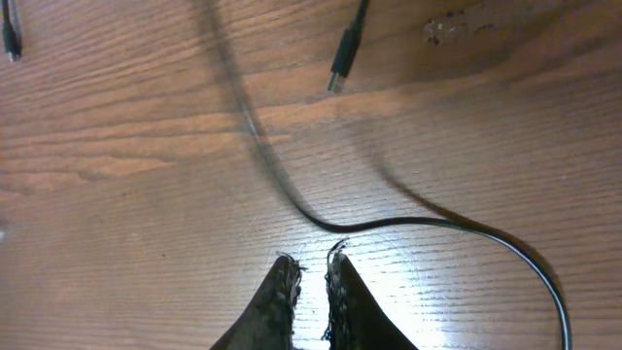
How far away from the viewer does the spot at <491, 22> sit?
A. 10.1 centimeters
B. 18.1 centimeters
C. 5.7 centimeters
B. 18.1 centimeters

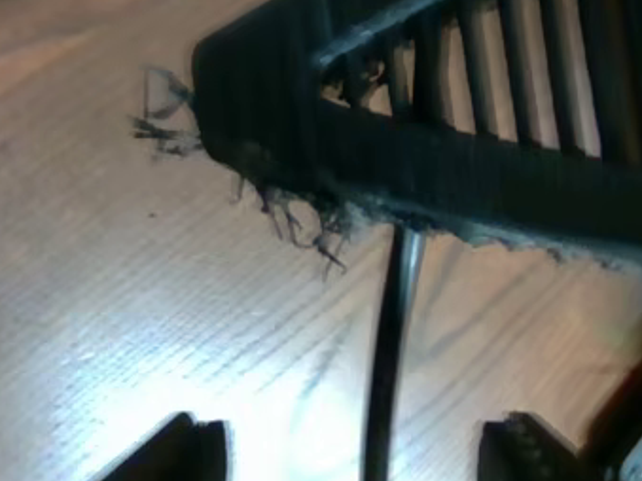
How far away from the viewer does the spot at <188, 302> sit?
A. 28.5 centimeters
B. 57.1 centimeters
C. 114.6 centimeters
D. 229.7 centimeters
A. 28.5 centimeters

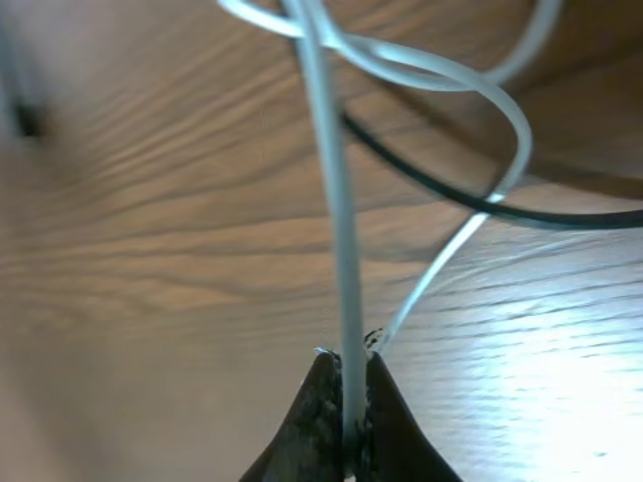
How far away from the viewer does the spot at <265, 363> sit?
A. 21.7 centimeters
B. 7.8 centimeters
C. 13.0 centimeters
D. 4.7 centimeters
A. 21.7 centimeters

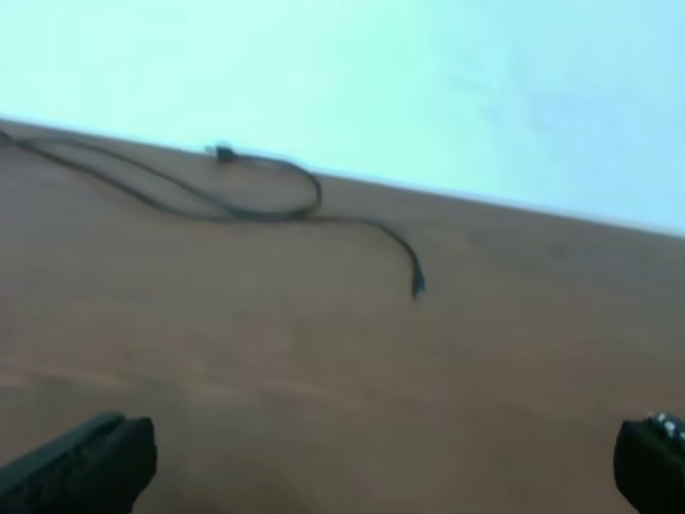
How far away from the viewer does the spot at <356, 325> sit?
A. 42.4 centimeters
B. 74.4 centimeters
A. 42.4 centimeters

